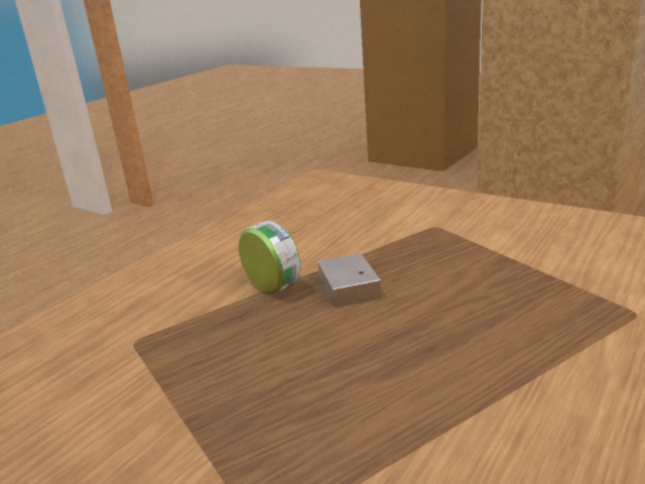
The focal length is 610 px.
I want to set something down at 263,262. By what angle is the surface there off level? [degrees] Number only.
90
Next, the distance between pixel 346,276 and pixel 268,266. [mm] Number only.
92
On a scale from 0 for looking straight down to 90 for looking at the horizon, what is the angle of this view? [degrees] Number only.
65
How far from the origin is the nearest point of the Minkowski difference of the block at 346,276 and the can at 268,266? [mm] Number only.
27
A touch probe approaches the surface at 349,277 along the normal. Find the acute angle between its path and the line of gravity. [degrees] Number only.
0
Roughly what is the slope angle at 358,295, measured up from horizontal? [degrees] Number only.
90
